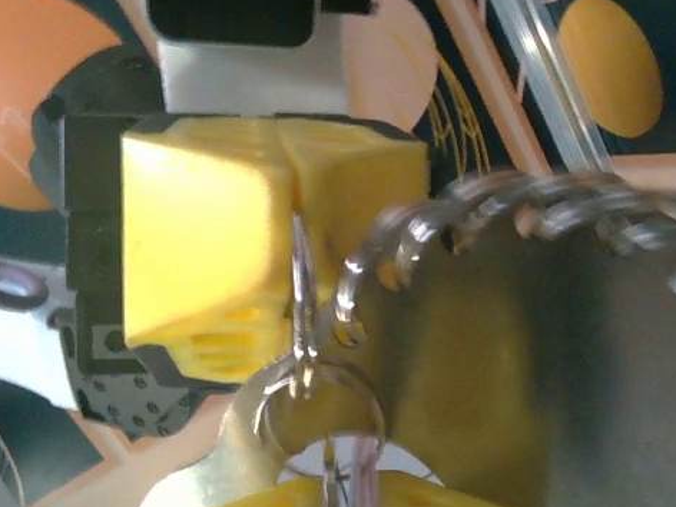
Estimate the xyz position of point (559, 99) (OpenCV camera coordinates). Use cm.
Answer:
(29.7, -20.6, 77.2)

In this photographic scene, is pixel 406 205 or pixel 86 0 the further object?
pixel 86 0

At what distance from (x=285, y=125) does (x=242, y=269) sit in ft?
0.170

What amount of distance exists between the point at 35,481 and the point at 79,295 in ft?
2.493

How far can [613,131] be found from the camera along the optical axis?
74.1 centimetres

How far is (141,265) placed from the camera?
0.283 ft

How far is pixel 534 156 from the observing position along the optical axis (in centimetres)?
80.2

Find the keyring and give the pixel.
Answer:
(305, 375)

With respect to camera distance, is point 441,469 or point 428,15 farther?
point 428,15

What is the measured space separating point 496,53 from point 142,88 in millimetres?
652

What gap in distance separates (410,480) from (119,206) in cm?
9.9

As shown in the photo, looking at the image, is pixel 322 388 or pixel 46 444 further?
pixel 46 444

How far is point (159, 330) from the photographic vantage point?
0.278ft

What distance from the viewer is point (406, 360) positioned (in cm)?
9.0

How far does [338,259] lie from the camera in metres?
0.075

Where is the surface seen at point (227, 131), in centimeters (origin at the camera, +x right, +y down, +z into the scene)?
(-1.9, -2.1, 10.0)

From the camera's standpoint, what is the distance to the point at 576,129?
30.68 inches

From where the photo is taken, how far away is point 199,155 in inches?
3.12
